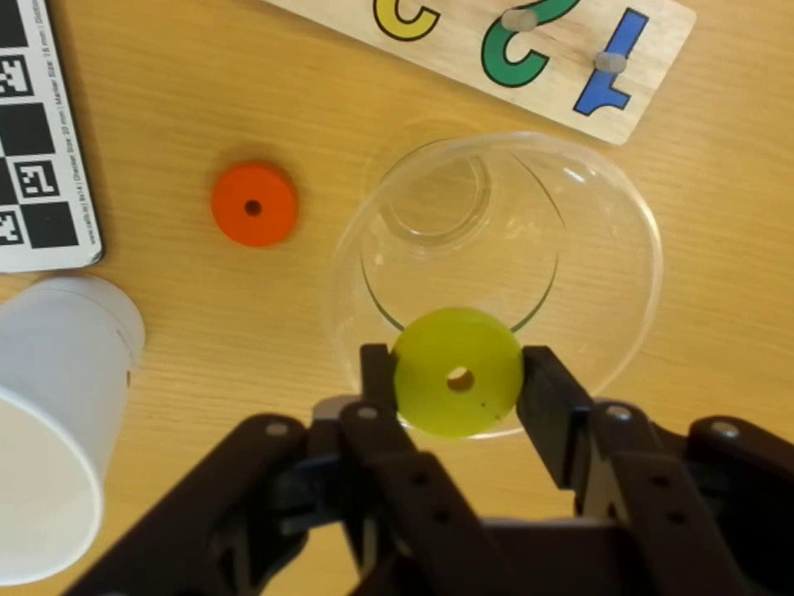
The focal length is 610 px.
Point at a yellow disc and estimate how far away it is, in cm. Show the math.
Location: (456, 350)
Edge pixels: (456, 308), (459, 437)
Apparent size = √((459 - 456)² + (437 - 308)²) = 129 px
Actual size ≈ 3.6 cm
Depth = focal length · actual size / apparent size = 610 · 3.6 / 129 = 17.0 cm
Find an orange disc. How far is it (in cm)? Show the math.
Location: (255, 195)
Edge pixels: (212, 204), (297, 204)
Apparent size = 297 - 212 = 85 px
Actual size ≈ 3.6 cm
Depth = focal length · actual size / apparent size = 610 · 3.6 / 85 = 25.8 cm
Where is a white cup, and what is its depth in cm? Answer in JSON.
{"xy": [19, 373], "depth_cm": 19.6}
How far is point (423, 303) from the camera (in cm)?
29.5
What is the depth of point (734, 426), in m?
0.120
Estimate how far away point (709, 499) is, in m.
0.116
